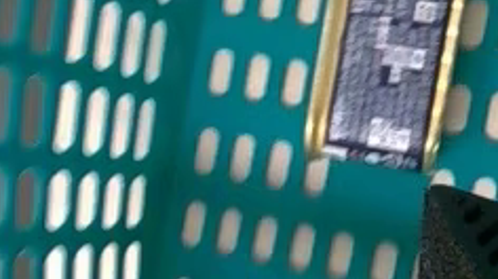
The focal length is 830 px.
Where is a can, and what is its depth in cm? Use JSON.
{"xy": [397, 43], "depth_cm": 31.4}
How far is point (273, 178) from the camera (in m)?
0.384
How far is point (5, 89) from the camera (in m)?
0.277
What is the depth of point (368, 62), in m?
0.318
